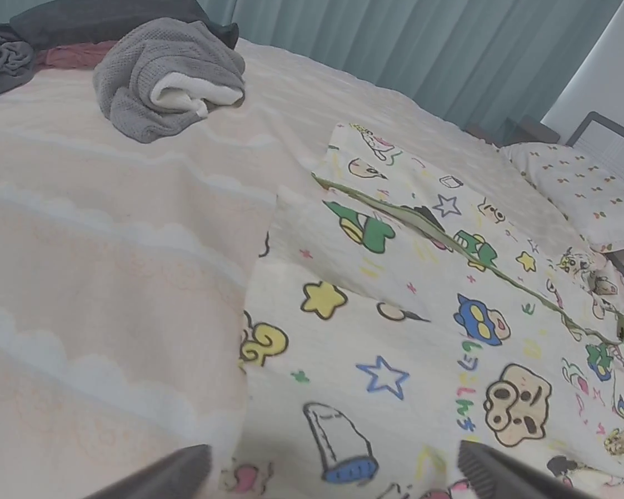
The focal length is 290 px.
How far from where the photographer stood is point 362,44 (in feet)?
4.115

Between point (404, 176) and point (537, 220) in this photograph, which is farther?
point (537, 220)

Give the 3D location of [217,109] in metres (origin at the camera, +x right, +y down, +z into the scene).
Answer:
(-0.105, -0.160, 0.309)

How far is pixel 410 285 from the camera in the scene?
0.562 feet

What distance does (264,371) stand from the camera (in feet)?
0.343

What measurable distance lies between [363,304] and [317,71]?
35.11 inches

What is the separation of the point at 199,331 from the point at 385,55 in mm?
1582

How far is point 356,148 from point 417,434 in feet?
0.942

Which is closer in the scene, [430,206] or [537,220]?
[430,206]

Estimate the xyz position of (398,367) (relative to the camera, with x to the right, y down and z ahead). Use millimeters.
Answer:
(41, 56, 125)

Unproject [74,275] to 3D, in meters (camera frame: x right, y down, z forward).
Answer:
(-0.110, 0.007, 0.112)

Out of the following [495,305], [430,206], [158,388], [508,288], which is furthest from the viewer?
[430,206]

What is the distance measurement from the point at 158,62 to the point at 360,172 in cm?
20.7

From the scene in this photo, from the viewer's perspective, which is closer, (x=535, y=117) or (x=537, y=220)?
(x=537, y=220)

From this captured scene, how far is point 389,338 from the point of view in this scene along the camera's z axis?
0.446ft

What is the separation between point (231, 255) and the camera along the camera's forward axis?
0.151m

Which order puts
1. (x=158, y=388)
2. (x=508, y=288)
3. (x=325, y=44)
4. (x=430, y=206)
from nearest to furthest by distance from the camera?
(x=158, y=388) < (x=508, y=288) < (x=430, y=206) < (x=325, y=44)

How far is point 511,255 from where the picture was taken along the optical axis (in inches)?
9.81

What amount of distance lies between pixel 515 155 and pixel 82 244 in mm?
1332

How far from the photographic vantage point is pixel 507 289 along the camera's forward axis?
0.217 meters

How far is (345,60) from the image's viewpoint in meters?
1.310

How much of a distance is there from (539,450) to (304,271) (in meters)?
0.169

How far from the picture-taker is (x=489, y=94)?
133.6 cm
